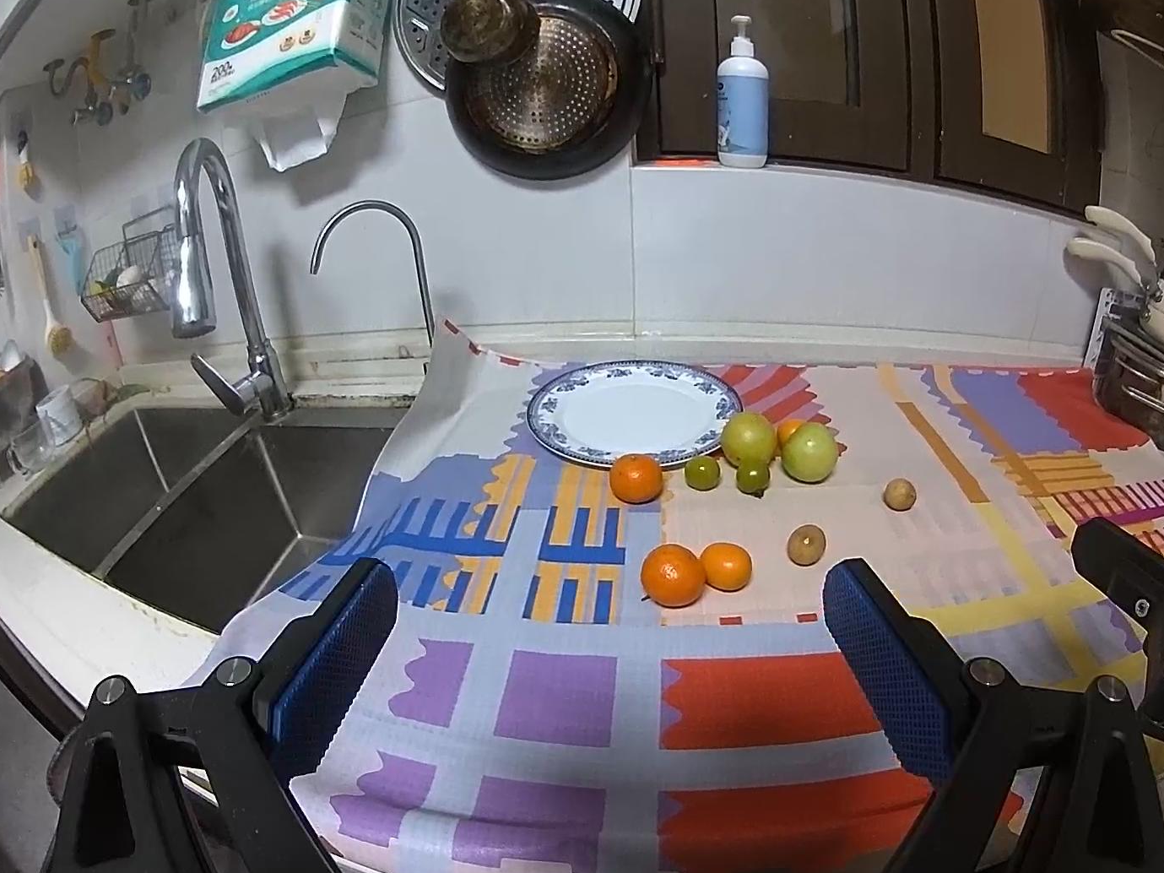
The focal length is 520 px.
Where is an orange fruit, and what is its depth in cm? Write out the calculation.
Location: (669, 574)
Endpoints: (641, 575), (705, 575)
Apparent size = 705 - 641 = 64 px
Real size ≈ 4.0 cm
Distance from the camera = focal length · real size / apparent size = 520 · 4.0 / 64 = 32.5 cm
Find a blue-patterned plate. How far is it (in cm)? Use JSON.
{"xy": [595, 414], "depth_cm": 53.6}
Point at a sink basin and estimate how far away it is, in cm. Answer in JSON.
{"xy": [196, 510], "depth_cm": 47.2}
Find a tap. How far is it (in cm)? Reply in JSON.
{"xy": [192, 296], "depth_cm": 34.1}
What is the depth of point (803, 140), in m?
0.551
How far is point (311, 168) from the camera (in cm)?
54.1
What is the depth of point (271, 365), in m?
0.584
